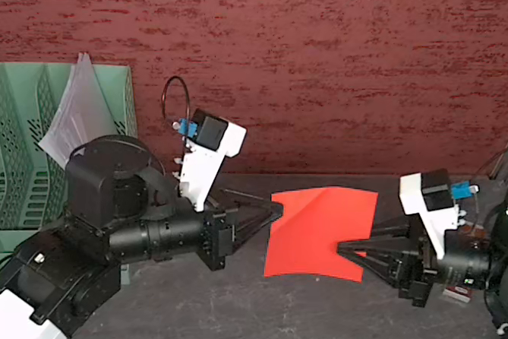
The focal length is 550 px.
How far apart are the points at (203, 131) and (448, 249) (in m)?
0.289
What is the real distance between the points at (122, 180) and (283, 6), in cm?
63.7
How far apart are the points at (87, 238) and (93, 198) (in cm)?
5.2
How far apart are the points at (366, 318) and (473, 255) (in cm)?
45.3
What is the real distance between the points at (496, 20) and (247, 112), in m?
0.480
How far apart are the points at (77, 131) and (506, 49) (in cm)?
79.9
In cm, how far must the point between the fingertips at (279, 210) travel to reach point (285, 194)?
1.9
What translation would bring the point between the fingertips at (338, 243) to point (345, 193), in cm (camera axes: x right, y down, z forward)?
0.2, -5.6, -2.8
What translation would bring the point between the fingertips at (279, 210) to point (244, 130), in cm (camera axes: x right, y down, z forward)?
-4.2, -7.5, -6.7
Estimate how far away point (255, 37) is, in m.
1.002
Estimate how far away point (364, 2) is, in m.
0.952
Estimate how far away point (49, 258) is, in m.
0.470
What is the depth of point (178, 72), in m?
1.065
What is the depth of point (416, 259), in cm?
60.8
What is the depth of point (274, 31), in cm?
99.4
